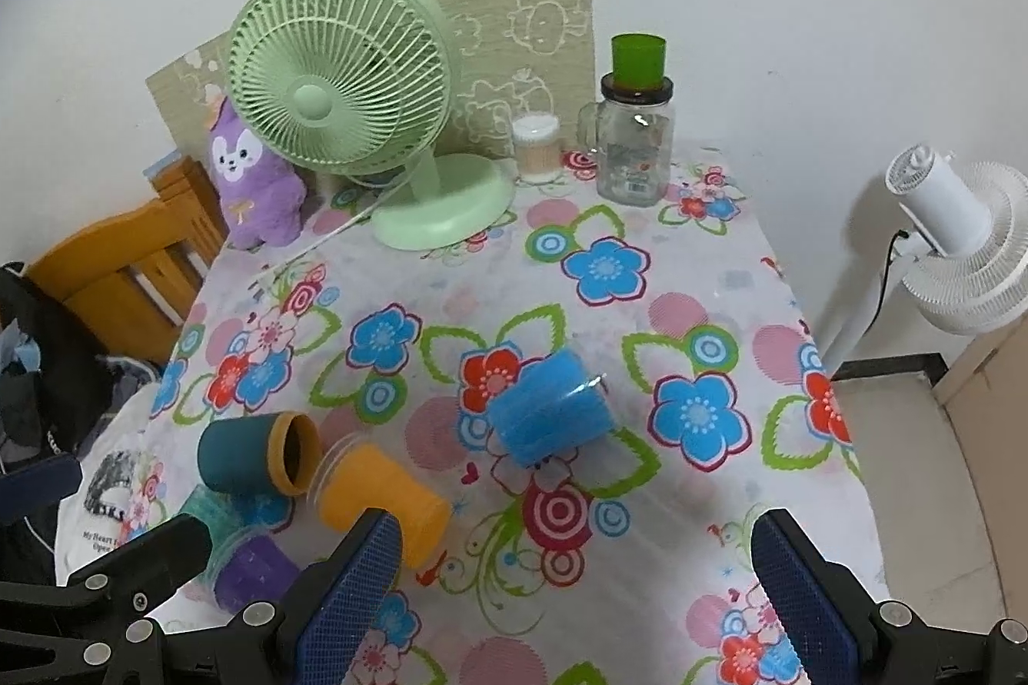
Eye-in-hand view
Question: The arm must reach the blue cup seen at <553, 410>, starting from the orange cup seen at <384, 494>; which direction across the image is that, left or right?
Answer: right

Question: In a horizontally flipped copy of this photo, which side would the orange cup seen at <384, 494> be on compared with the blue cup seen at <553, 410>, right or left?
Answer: right

